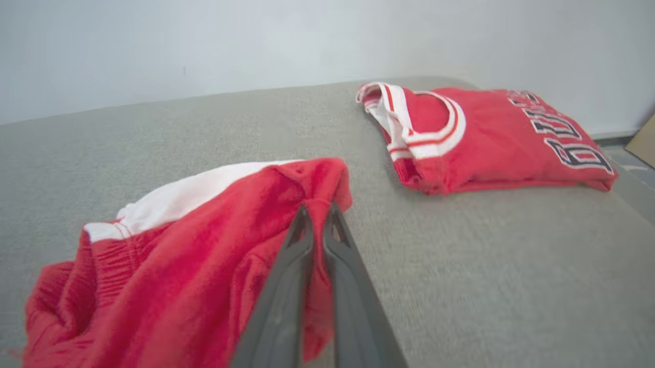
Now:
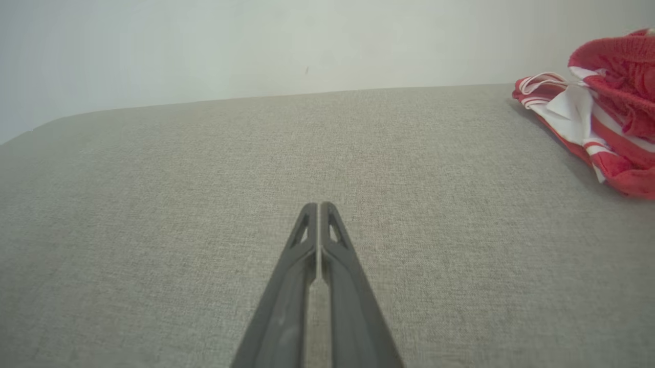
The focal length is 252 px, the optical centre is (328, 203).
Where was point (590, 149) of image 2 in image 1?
[392, 155]
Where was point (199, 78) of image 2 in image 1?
[54, 84]
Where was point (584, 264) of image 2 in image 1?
[369, 270]
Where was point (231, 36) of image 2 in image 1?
[82, 35]
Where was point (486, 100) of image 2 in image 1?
[339, 102]
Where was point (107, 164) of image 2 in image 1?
out of view
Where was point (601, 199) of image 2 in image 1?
[403, 200]
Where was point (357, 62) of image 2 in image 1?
[234, 58]
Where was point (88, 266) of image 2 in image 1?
out of view
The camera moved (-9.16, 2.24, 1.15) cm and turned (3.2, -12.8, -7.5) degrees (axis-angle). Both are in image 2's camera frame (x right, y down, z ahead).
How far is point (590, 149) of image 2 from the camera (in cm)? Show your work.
Same point in image 1: (392, 155)
Lens distortion: too large to triangulate
Depth by eye ≈ 17.6 cm
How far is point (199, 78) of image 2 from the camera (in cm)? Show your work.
Same point in image 1: (54, 84)
Lens distortion: too large to triangulate
Depth by eye ≈ 56.8 cm
